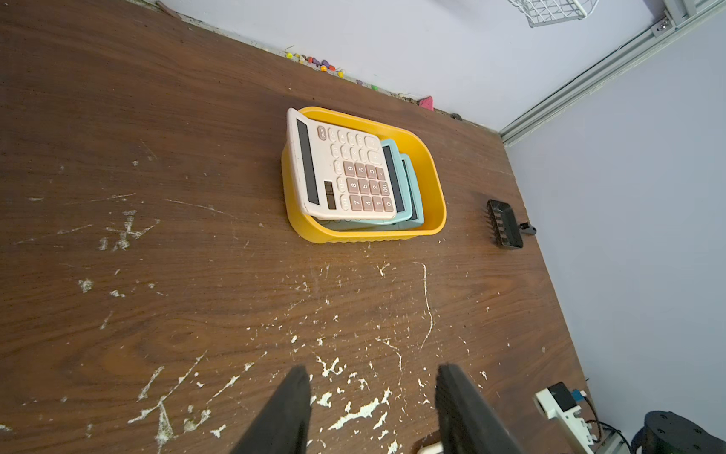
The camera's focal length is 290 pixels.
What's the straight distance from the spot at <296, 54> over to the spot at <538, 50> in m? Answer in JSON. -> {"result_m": 0.500}
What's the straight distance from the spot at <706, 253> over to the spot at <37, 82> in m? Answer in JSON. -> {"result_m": 0.998}
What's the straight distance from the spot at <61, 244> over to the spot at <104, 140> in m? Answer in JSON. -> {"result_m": 0.102}
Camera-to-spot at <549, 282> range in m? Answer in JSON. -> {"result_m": 0.689}
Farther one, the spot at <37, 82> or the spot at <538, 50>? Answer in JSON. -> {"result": "spot at <538, 50>"}
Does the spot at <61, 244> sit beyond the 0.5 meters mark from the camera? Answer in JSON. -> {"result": false}
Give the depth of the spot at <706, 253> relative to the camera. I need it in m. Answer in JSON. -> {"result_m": 0.523}
